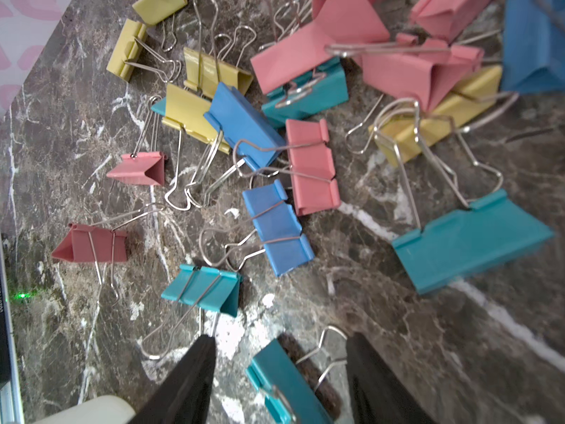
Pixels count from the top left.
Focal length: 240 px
<question>Please compute the straight-line distance between the spot at pixel (340, 179) and the spot at pixel (142, 344). In millimeters, please. Tell me briefly.</question>
<answer>It comes to 195mm.</answer>
<question>Please compute the straight-line distance between the spot at pixel (3, 208) and the spot at pixel (277, 36). In millimeters, please. Tell me briefly.</question>
<answer>It comes to 446mm.</answer>
<question>Please compute the straight-line distance between the spot at pixel (40, 124) and the spot at pixel (40, 50). In millimeters, please. Tell me briefly.</question>
<answer>It comes to 168mm.</answer>
<question>Camera-to-spot at pixel (277, 36) range (millimeters)? Tell me briefly.</question>
<answer>It's 175mm away.</answer>
<question>What's the depth to the spot at pixel (142, 344) (millimeters)? Tell me briefly.</question>
<answer>I'd say 189mm.</answer>
<question>How far does the spot at pixel (473, 399) lie from the point of view of this shot (millimeters)? Tell me briefly.</question>
<answer>About 106mm.</answer>
<question>does the spot at pixel (340, 179) exceed 350mm in distance from the camera
Reply YES or NO.</question>
<answer>NO</answer>
<question>Can you tell how far the spot at pixel (3, 208) is from the camera (millimeters)? Tell me briefly.</question>
<answer>Its depth is about 332mm.</answer>
